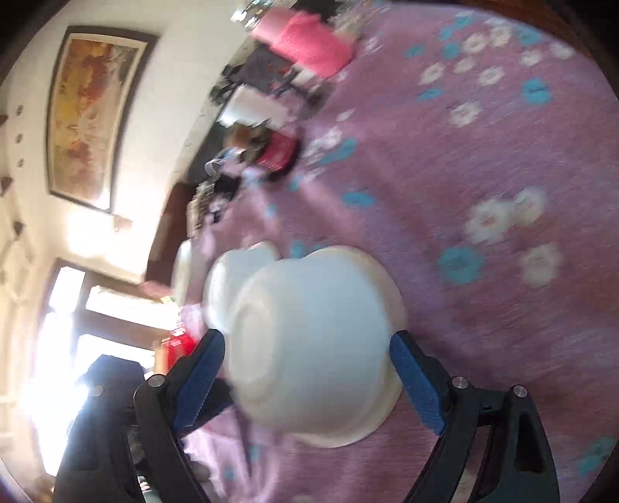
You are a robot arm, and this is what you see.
Input: Say how far pixel (416, 356) is from pixel (359, 392).
a: 0.08m b: 0.04m c: 0.41m d: 0.19m
Output: b: 0.04m
Input: Does pixel (298, 136) fall at a range of less than 0.16m from the camera?
a: No b: Yes
Output: a: No
Input: Please report the distance between the lens and pixel (359, 392).
a: 0.17m b: 0.11m
Output: b: 0.11m
Input: how much farther is pixel (413, 190) compared to pixel (416, 356)
a: 0.05m b: 0.09m
Output: a: 0.05m
Input: is pixel (188, 79) further away than 2.1m from cam
a: No b: Yes
Output: a: No
Input: Quick one: depth of pixel (344, 169)?
a: 0.30m b: 0.44m c: 0.20m
Output: c: 0.20m
Input: If I'm looking through this camera, how far away is pixel (249, 100)?
a: 0.33m b: 0.17m
Output: a: 0.33m
